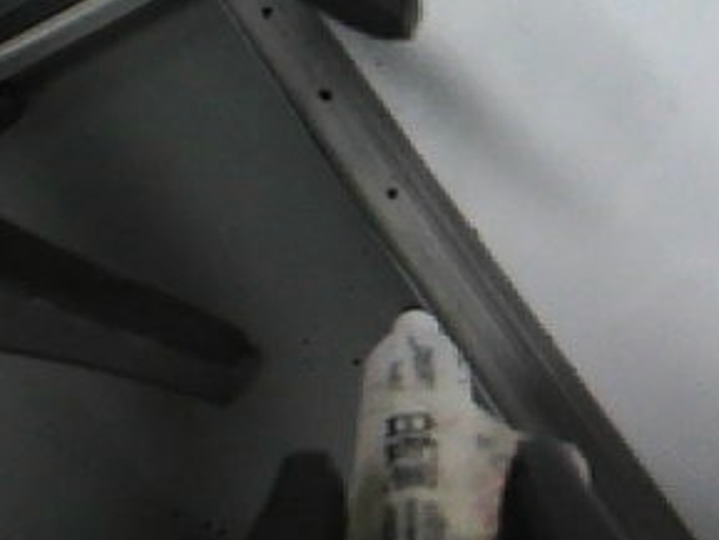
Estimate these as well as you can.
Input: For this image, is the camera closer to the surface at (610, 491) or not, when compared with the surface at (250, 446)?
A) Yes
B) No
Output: A
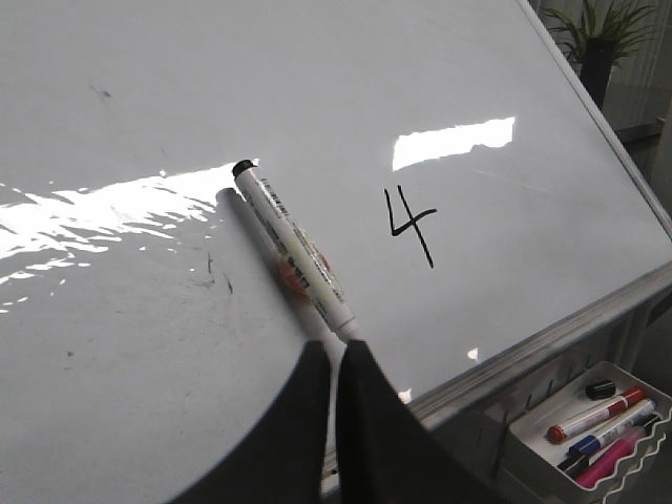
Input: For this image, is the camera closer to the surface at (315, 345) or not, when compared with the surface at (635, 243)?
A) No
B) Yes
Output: B
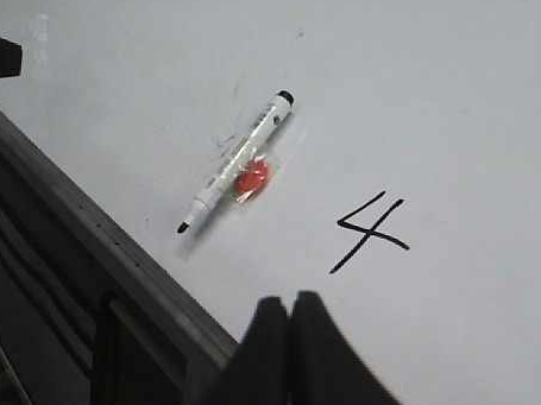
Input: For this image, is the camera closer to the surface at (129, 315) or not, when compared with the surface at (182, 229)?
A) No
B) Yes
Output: A
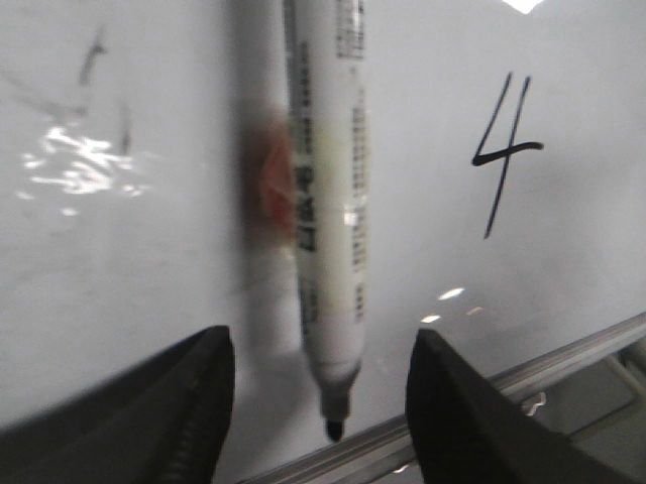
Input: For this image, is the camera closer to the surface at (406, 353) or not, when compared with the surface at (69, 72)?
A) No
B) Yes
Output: A
